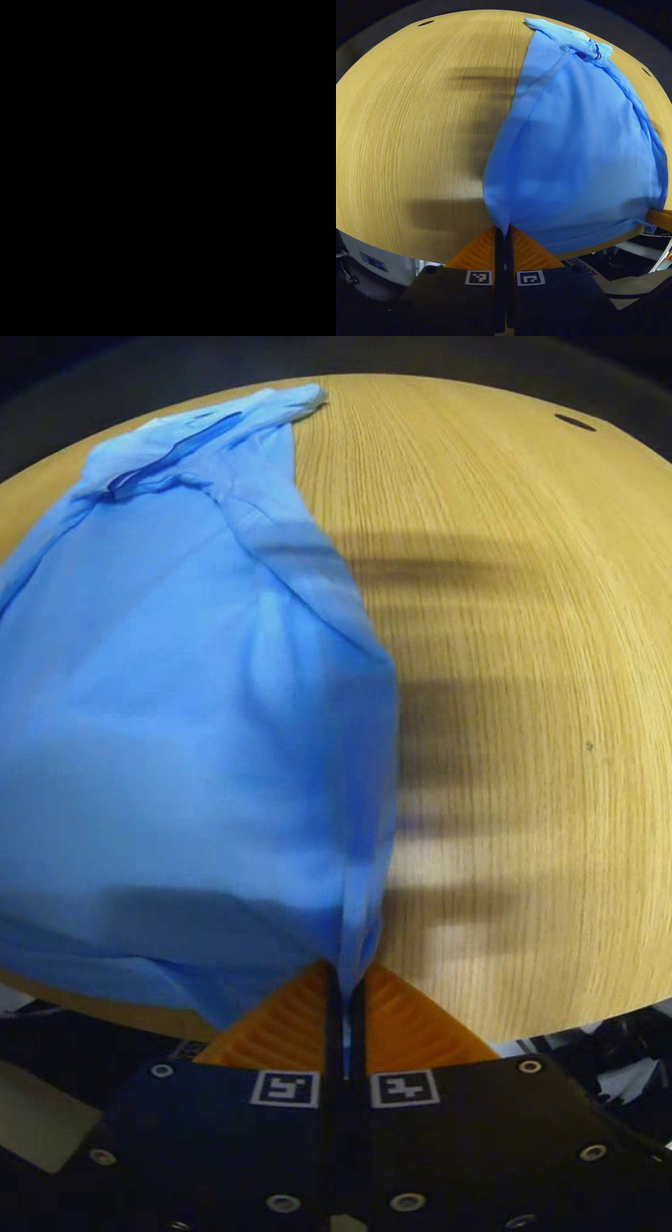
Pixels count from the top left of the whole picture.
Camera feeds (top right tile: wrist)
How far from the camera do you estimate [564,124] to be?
0.161 metres

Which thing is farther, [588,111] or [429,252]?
[588,111]

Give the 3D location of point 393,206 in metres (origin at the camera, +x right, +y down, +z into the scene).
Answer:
(-0.134, 0.051, 0.138)

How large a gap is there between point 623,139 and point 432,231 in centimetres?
29.9

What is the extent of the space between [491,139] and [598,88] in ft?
0.649

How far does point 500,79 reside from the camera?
16.1cm

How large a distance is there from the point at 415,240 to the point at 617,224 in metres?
0.283

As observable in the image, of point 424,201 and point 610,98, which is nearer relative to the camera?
point 424,201

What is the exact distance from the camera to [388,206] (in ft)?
0.449

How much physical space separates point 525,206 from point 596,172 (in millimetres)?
104

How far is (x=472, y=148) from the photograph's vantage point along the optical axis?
0.502ft

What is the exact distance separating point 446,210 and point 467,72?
19.8 cm

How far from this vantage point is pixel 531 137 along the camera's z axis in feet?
0.519

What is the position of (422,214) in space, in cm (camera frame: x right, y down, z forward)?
(-9.2, 5.9, 14.2)

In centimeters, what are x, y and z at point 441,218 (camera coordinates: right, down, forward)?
(-6.9, 6.2, 14.4)

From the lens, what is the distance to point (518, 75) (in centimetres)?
16.4

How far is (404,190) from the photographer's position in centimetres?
14.1

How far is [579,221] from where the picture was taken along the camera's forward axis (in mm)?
156

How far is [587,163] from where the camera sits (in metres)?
0.162

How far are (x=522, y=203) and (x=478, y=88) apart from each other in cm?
16.0
